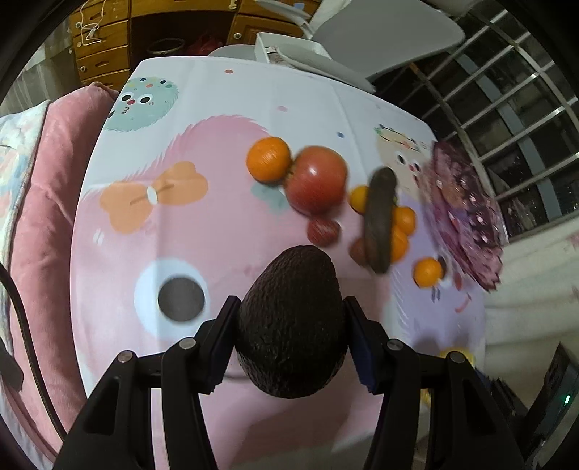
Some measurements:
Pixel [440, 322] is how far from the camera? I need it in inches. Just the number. 10.5
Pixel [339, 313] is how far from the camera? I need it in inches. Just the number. 3.5
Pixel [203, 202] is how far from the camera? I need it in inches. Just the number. 7.7
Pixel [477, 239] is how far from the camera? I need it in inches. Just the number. 13.1
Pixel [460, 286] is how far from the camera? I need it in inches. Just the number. 12.1
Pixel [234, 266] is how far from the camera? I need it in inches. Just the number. 7.5
